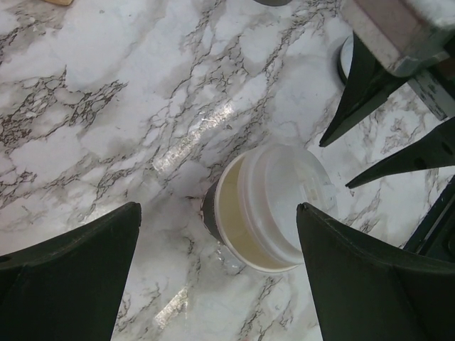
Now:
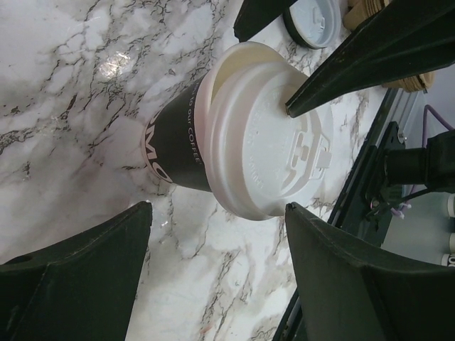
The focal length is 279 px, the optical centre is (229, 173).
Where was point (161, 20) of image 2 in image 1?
[223, 90]
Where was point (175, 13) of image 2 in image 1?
[235, 83]
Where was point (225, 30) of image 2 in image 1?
[278, 90]
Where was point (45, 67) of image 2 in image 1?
[143, 129]
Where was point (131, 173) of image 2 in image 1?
[192, 202]
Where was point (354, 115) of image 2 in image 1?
hidden
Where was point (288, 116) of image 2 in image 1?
moved
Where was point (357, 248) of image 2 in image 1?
on the gripper
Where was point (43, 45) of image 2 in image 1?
[144, 117]
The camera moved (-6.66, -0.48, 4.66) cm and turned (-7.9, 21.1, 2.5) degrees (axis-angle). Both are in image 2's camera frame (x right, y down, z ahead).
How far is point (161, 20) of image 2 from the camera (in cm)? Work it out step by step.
Match in image 1: (223, 90)
Lens distortion: small
Without the rotation = (223, 90) rotated by (7.9, -21.1, -2.5) degrees = (105, 39)
Disparity in x = 105 - 161 = -56 px
Pixels from centre = 105 - 229 = -124 px
Depth = (focal length * move right - pixels from centre * move ahead) / disparity = (279 * (-6.66) - (-124) * 4.66) / (-56) = (-1858.14 - (-577.84)) / (-56) = -1280.3 / (-56) = 22.9 cm
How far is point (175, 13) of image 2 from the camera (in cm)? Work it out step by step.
Match in image 1: (235, 83)
Lens distortion: small
Without the rotation = (235, 83) rotated by (7.9, -21.1, -2.5) degrees = (120, 32)
Disparity in x = 120 - 175 = -55 px
Pixels from centre = 120 - 229 = -109 px
Depth = (focal length * move right - pixels from centre * move ahead) / disparity = (279 * (-6.66) - (-109) * 4.66) / (-55) = (-1858.14 - (-507.94)) / (-55) = -1350.2 / (-55) = 24.5 cm
